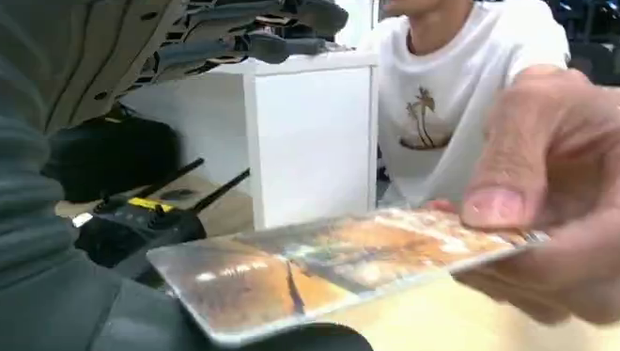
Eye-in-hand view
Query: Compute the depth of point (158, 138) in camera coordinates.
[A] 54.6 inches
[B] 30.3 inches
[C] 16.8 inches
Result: B
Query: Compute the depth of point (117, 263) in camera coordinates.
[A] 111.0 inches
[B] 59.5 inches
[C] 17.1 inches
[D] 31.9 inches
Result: C
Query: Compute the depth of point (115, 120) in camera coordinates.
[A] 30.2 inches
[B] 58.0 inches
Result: A
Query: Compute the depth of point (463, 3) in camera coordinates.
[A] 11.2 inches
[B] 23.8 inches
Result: B
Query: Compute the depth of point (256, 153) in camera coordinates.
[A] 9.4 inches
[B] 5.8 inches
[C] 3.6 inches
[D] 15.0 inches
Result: D
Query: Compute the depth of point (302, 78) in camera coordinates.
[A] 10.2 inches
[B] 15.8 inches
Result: B
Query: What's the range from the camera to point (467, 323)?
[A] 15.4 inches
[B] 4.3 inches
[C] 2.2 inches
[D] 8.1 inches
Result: A
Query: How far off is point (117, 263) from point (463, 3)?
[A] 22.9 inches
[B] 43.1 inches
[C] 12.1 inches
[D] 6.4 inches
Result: A
